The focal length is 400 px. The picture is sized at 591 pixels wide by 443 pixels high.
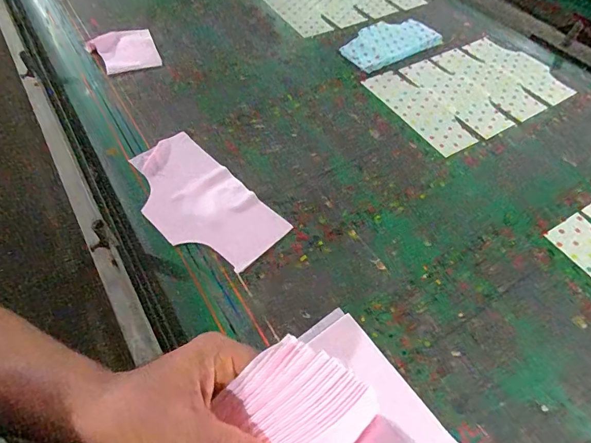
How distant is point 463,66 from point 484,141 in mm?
289

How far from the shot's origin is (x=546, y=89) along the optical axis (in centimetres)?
103.3

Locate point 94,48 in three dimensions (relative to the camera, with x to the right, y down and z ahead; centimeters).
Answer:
(-51.8, -44.6, 97.3)

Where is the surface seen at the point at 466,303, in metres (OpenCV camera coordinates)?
(0.270, 0.128, 0.646)

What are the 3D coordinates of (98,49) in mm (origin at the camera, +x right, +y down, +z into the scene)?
(-511, -447, 979)

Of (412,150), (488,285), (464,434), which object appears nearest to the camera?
(464,434)

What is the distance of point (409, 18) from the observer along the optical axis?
1.19m

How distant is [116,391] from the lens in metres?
0.27

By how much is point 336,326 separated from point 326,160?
34.7cm

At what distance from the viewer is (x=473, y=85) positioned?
999 millimetres

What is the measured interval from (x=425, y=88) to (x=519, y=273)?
511 mm

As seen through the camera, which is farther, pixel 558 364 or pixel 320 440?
pixel 558 364

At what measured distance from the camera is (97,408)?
0.27 m

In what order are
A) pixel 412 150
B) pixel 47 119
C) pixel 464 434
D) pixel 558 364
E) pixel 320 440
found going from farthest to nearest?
pixel 47 119 > pixel 412 150 > pixel 558 364 > pixel 464 434 > pixel 320 440

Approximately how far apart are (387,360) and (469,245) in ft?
0.87

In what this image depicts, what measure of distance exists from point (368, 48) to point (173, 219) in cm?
69.7

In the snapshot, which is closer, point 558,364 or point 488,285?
point 558,364

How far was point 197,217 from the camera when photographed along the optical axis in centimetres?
67.9

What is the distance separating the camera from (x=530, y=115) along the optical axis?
3.147 feet

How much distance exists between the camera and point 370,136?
2.815 feet

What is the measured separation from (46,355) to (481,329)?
1.878 ft

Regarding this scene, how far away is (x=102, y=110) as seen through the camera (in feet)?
3.03

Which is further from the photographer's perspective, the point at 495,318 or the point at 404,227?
the point at 404,227
